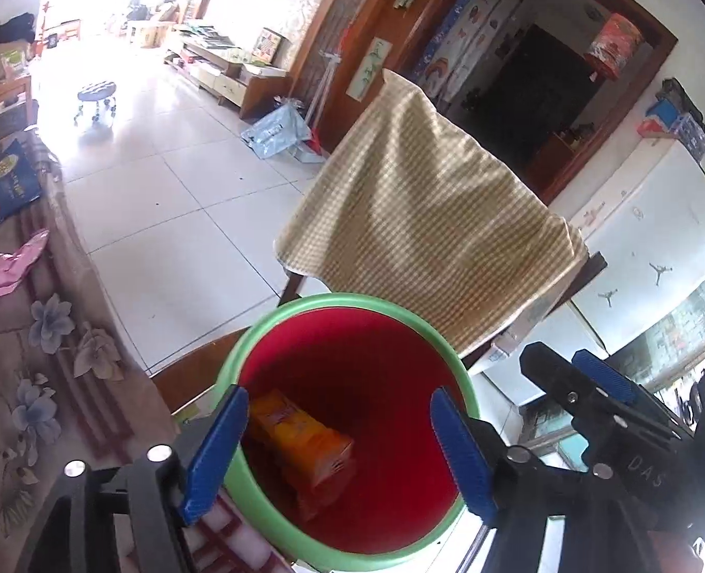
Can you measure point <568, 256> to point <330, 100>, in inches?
About 78.0 in, straight-line.
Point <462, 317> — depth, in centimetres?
I'd say 47.6 cm.
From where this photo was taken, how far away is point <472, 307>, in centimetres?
I'd say 46.4 cm.
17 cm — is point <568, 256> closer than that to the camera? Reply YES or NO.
NO
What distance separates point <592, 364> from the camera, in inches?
Its depth is about 6.9 in.
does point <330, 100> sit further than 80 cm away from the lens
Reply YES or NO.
YES
